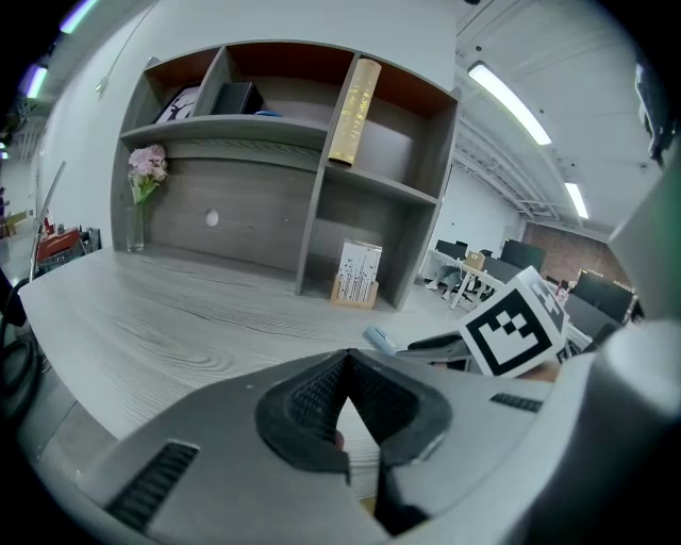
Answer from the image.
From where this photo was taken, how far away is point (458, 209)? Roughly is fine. 290 centimetres or so.
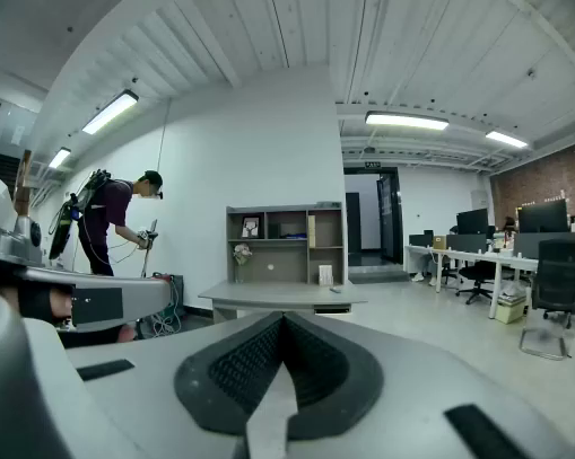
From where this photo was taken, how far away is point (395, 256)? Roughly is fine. 372 centimetres or so.
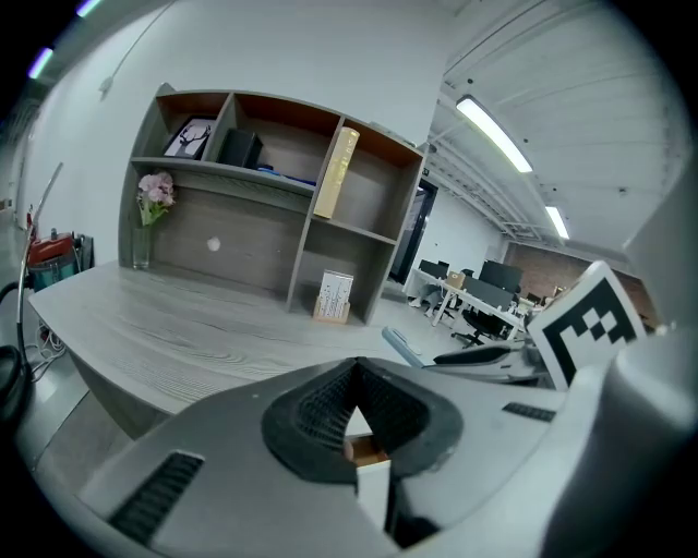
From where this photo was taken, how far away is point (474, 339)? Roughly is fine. 214 centimetres or so.
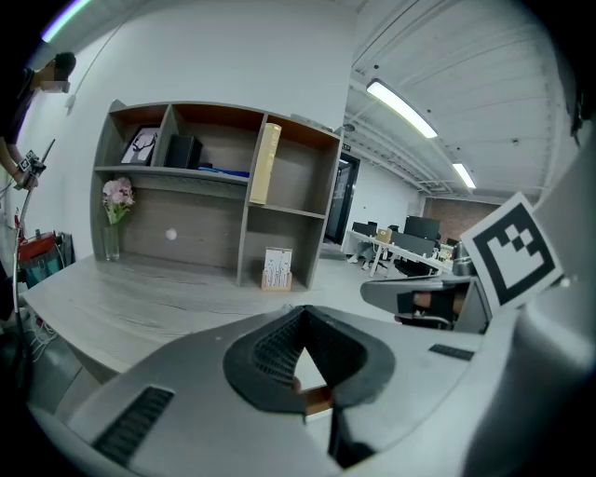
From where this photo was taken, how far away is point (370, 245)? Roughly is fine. 308 centimetres or so.
